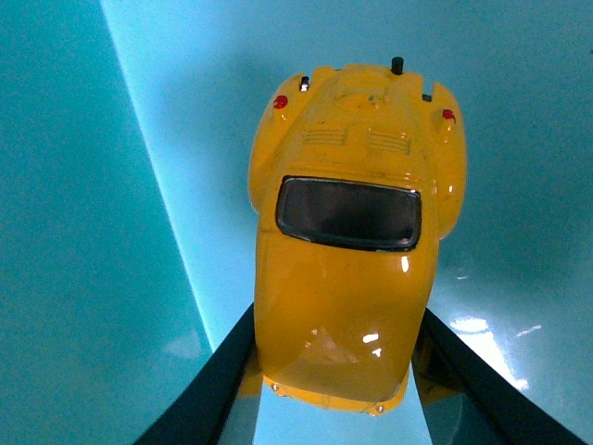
The z-distance from the camera to the point at (389,242) is 0.068 m.
A straight line from the point at (179,177) to the point at (335,17) would be 0.086 m long.
Between the point at (179,177) and the point at (344,325), the lens is nearest to the point at (344,325).
The depth of the point at (335,17) is 0.122 m.
